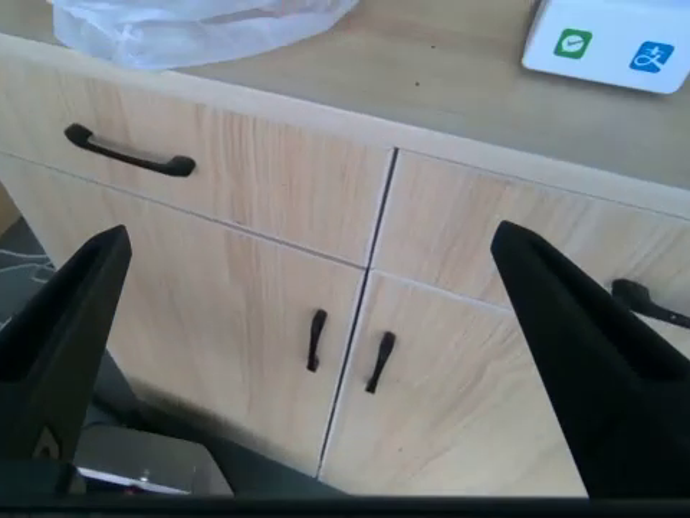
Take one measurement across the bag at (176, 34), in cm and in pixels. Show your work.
True size: about 18.8 cm
Opposite edges: (56, 34), (312, 34)
Size in the image = 312 - 56 = 256 px
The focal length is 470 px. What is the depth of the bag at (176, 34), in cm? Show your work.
Distance = focal length * true size / size in the image = 470 * 18.8 / 256 = 34.5 cm
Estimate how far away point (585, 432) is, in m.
0.09
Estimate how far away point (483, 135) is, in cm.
28.6
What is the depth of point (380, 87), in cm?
31.8
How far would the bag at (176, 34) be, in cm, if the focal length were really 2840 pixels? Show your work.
Distance = focal length * true size / size in the image = 2840 * 18.8 / 256 = 208.6 cm
